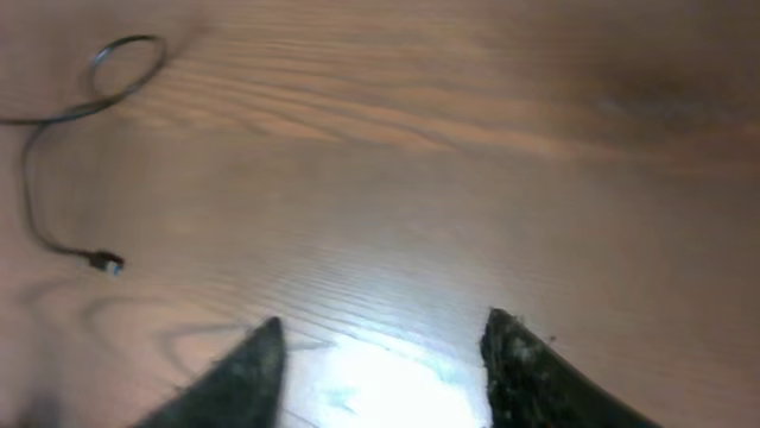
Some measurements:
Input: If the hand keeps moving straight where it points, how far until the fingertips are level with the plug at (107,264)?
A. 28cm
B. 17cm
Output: A
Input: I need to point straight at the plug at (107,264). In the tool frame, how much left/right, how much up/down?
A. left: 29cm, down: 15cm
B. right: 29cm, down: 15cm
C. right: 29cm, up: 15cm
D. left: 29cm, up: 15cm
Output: A
